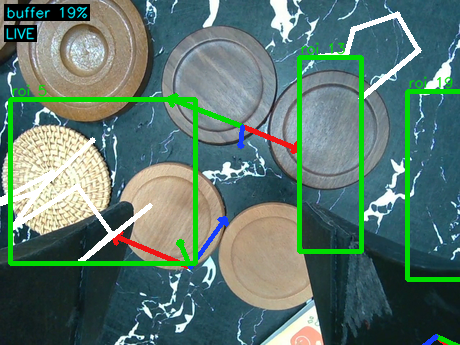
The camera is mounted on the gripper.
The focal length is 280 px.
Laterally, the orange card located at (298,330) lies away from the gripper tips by 6.3 cm right.
